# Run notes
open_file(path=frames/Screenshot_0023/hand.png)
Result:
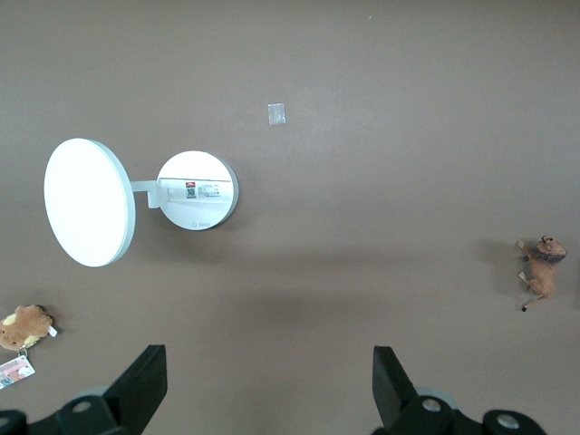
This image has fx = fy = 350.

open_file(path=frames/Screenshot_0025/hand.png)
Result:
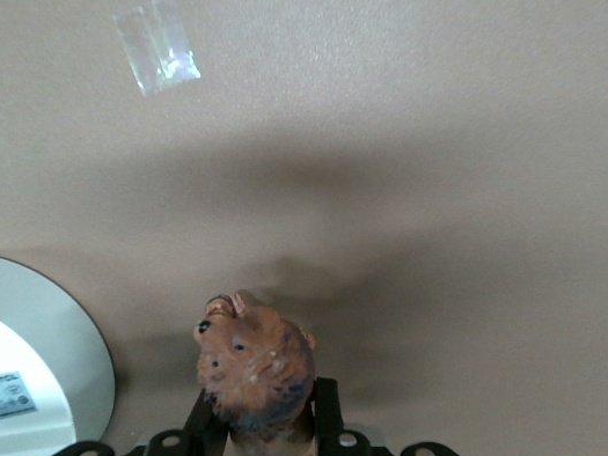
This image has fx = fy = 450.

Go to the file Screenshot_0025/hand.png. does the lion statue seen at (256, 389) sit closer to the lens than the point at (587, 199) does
Yes
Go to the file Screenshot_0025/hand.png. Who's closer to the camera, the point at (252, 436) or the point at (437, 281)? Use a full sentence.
Between the point at (252, 436) and the point at (437, 281), the one closer to the camera is the point at (252, 436).
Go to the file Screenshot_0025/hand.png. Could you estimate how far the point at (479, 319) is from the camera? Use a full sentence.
The point at (479, 319) sits 19.2 centimetres from the camera.
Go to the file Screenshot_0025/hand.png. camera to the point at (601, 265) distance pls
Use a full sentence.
From where the picture was taken, the point at (601, 265) is about 18.5 centimetres away.
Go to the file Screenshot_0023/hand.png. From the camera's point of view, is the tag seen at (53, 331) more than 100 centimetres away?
No
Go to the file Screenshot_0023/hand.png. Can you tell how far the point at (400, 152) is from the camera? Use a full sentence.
The distance from the camera to the point at (400, 152) is 52.8 centimetres.
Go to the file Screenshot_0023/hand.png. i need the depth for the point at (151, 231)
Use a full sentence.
The point at (151, 231) sits 56.1 centimetres from the camera.
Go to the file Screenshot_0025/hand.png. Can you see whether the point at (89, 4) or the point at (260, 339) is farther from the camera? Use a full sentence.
Comparing how far the point at (89, 4) and the point at (260, 339) are from the camera, the farther is the point at (89, 4).
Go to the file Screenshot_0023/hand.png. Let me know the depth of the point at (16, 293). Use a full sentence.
The range from the camera to the point at (16, 293) is 58.4 centimetres.
